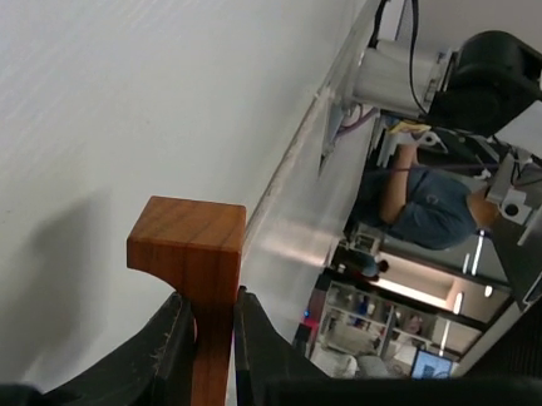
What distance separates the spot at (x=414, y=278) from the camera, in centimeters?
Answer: 451.8
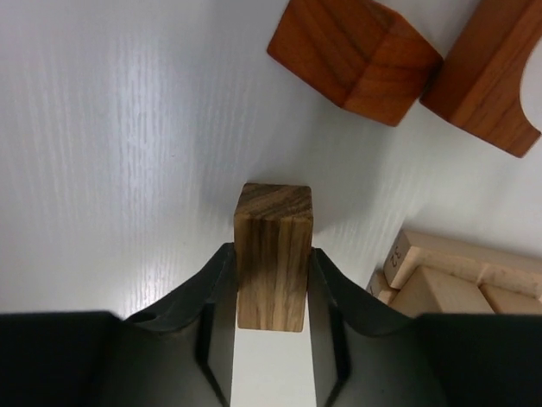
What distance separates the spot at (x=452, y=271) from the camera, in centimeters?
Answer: 14.8
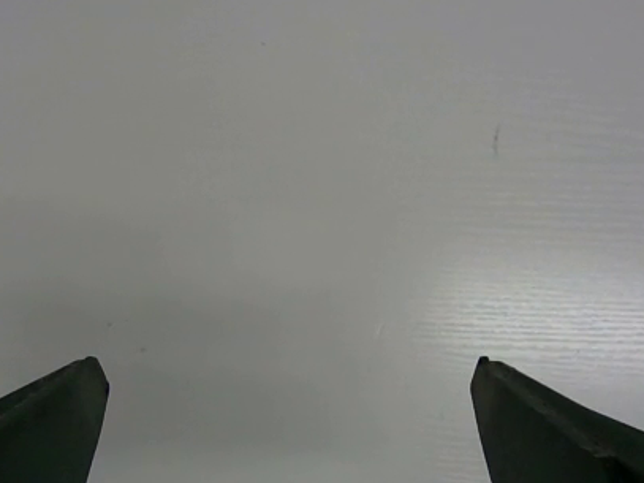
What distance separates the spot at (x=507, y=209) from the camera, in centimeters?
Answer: 31.9
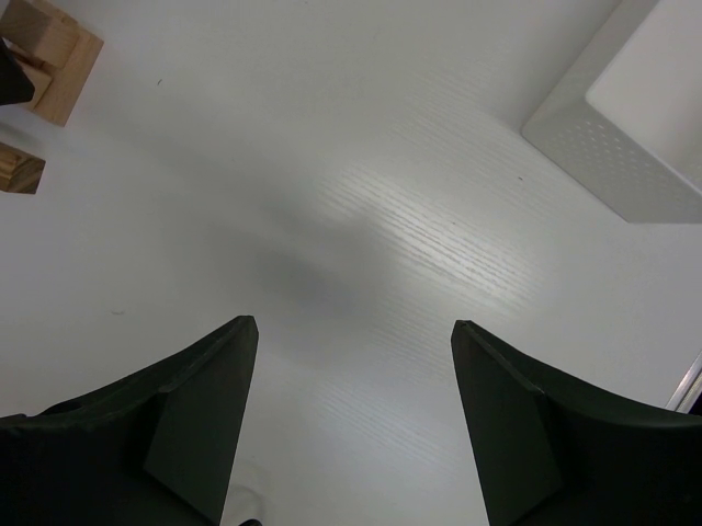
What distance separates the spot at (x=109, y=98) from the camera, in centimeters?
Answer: 33.6
